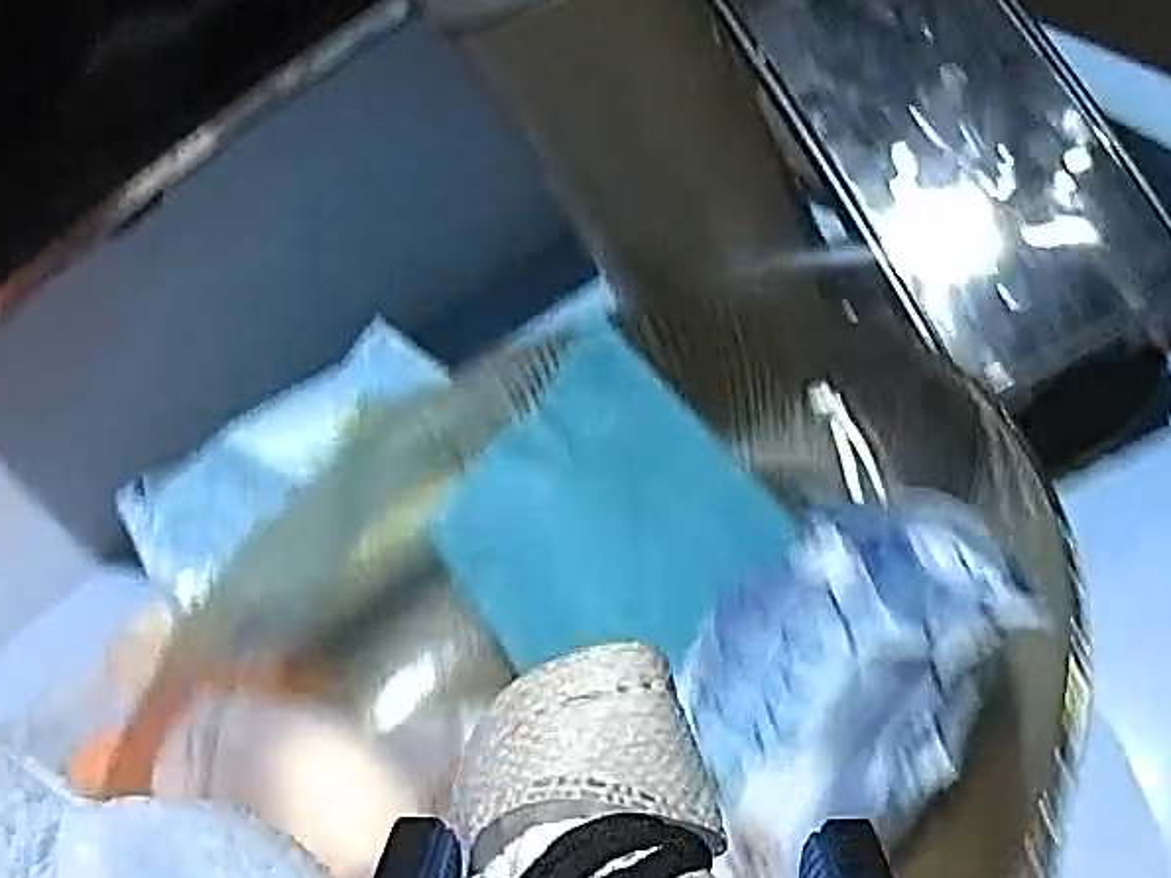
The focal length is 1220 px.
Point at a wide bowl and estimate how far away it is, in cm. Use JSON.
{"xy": [1022, 530], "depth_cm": 25.0}
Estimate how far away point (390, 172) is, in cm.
51.8
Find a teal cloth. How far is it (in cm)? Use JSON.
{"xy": [609, 510], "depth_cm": 35.1}
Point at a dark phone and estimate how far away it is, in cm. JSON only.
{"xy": [943, 136], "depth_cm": 31.5}
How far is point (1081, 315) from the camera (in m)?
0.297
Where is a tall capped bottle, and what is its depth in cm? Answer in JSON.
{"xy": [609, 77], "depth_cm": 31.6}
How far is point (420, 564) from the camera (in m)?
0.395
